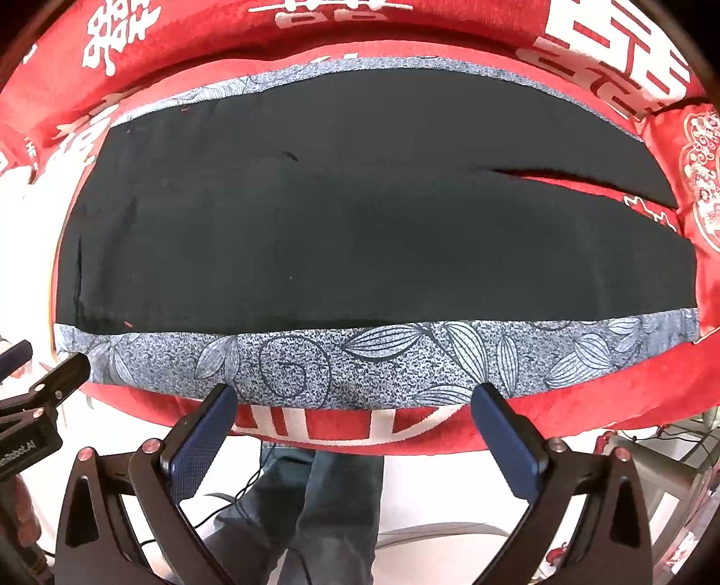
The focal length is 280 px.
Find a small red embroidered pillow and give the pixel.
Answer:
(697, 179)

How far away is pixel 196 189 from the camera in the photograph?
0.633ft

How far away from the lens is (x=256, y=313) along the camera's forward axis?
0.592ft

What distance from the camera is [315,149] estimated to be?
0.651 feet

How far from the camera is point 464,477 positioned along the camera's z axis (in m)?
0.610

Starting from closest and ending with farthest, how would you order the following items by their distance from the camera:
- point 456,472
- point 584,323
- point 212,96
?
point 584,323 < point 212,96 < point 456,472

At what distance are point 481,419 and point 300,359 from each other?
0.391ft

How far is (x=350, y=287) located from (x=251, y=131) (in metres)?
0.178

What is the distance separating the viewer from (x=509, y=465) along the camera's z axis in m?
0.073

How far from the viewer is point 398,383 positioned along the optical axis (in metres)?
0.174

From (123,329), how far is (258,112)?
23.9 cm

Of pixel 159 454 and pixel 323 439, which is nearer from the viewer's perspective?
pixel 159 454

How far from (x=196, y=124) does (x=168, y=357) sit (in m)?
0.230

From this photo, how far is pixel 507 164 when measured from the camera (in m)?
0.182

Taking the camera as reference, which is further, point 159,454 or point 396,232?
point 396,232

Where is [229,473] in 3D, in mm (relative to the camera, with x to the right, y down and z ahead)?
(-366, 493, 649)

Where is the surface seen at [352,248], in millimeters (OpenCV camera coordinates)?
(-1, -38, 178)

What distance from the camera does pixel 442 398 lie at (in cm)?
17.3
